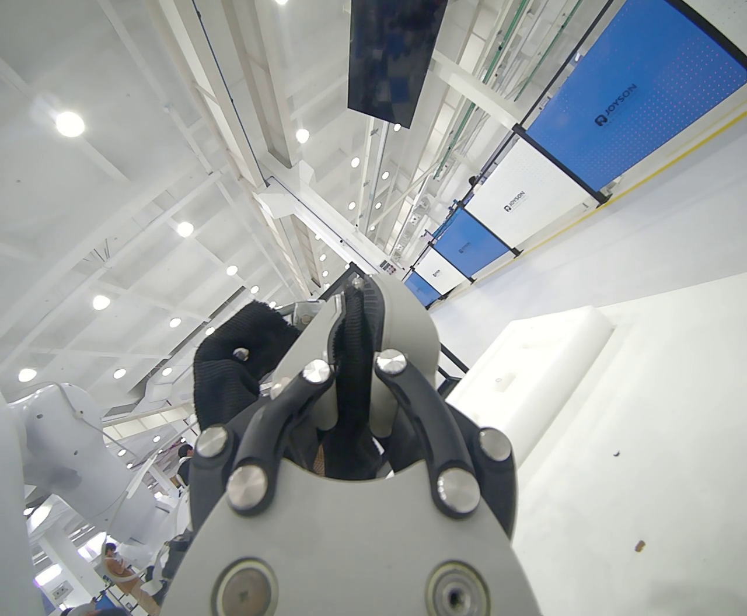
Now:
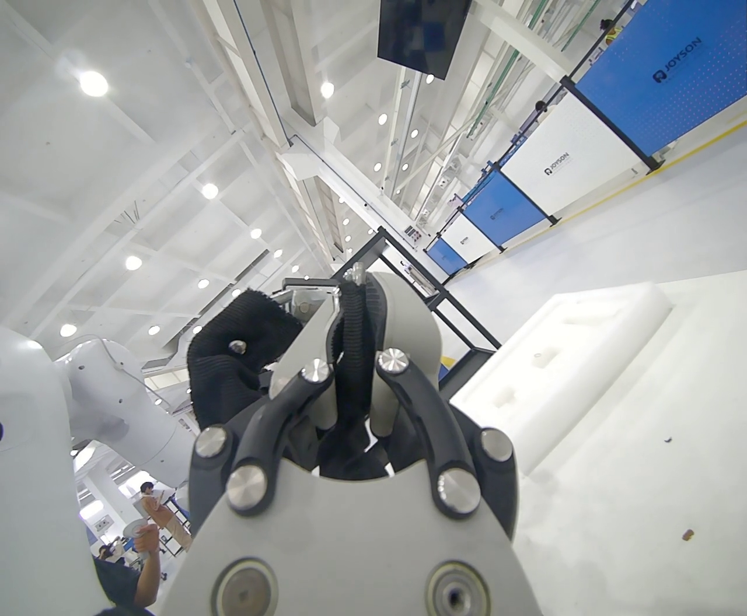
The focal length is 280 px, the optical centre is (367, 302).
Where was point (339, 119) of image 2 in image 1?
[314, 162]
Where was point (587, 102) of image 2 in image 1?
[538, 146]
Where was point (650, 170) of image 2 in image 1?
[599, 204]
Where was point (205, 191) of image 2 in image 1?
[180, 229]
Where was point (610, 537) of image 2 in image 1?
[568, 553]
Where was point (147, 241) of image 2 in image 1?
[117, 279]
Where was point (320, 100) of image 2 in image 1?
[296, 144]
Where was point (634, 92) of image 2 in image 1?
[579, 136]
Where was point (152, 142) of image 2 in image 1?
[126, 182]
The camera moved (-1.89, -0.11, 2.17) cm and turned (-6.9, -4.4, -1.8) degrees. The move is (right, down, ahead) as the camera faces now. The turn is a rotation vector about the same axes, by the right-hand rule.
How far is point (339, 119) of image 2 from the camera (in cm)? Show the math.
Match in image 1: (314, 162)
Lens distortion: small
With the camera's turn undone = (314, 162) rotated by (6.9, 4.4, 1.8) degrees = (338, 117)
Parallax in y = 117 − 119 = -2 px, too small to triangulate
Depth ≈ 374.0 cm
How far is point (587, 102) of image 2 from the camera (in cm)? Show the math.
Match in image 1: (538, 146)
Lens distortion: too large to triangulate
Depth ≈ 238.1 cm
